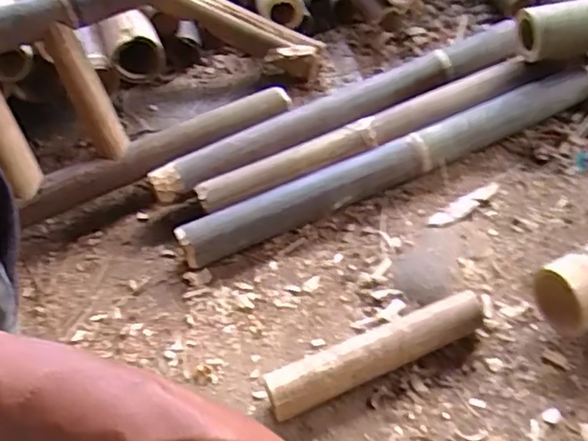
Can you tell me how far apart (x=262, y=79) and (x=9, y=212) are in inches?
27.79

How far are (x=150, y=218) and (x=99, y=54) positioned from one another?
0.876ft

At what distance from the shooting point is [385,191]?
84.8cm

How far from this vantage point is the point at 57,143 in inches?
40.32

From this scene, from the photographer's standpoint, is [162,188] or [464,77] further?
[464,77]

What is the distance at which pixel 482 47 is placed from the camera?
3.178ft

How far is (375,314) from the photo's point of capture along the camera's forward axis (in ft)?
2.354

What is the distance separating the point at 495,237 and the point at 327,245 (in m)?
0.218

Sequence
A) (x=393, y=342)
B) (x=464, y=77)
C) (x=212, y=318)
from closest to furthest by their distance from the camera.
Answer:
1. (x=393, y=342)
2. (x=212, y=318)
3. (x=464, y=77)

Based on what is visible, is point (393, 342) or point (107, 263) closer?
point (393, 342)

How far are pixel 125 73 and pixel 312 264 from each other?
1.407 ft

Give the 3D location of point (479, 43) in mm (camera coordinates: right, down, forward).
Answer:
(304, -290, 981)

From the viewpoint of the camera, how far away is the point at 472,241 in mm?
771

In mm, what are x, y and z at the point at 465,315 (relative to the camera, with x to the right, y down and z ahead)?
(184, 102, 655)

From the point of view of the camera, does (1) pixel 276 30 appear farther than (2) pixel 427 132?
Yes

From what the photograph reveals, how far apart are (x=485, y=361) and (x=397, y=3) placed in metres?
0.659

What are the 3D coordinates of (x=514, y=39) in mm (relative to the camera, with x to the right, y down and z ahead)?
(347, -284, 937)

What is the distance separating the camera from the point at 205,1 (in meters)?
0.961

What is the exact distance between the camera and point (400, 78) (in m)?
0.929

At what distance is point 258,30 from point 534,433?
72.5cm

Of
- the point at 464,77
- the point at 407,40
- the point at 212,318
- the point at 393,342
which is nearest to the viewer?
the point at 393,342

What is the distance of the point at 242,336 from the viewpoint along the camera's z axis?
2.392 ft

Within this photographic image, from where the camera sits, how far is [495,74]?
92.9cm
